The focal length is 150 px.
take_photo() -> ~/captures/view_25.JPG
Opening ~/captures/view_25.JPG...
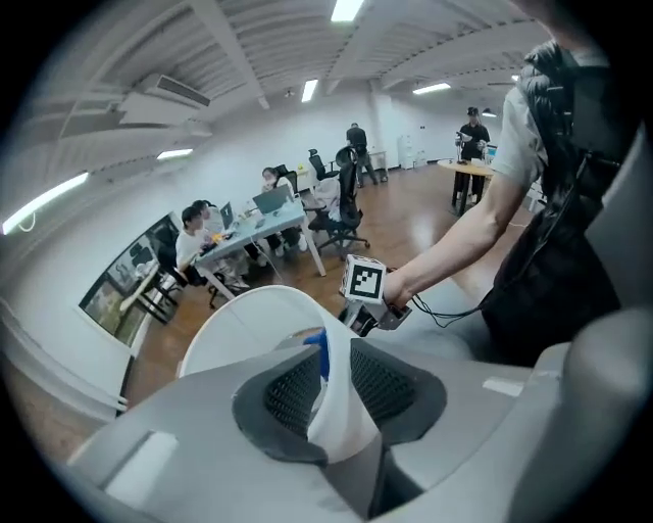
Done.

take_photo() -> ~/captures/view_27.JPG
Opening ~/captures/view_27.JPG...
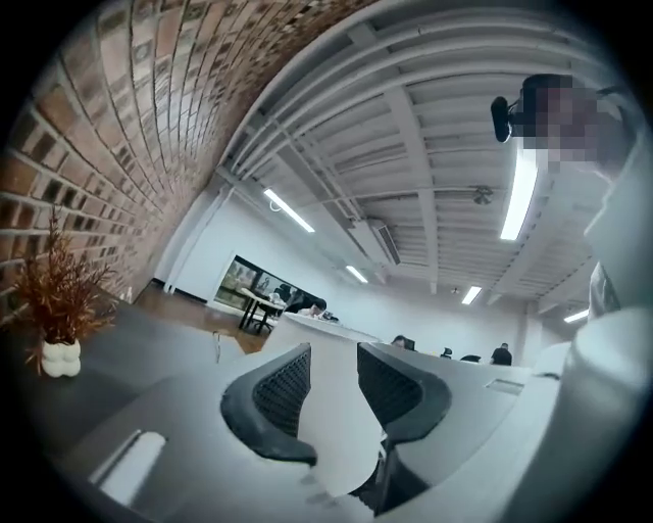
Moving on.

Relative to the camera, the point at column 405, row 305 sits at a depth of 4.4 m.
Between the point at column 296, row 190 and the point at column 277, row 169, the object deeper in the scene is the point at column 296, row 190.
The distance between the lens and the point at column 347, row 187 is 2.4 m.
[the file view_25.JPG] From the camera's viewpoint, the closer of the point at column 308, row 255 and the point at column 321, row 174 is the point at column 308, row 255.
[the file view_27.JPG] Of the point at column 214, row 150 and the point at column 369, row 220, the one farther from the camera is the point at column 369, row 220.
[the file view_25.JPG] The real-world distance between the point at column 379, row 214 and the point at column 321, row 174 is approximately 2.5 m.
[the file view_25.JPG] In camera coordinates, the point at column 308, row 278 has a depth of 1.8 m.
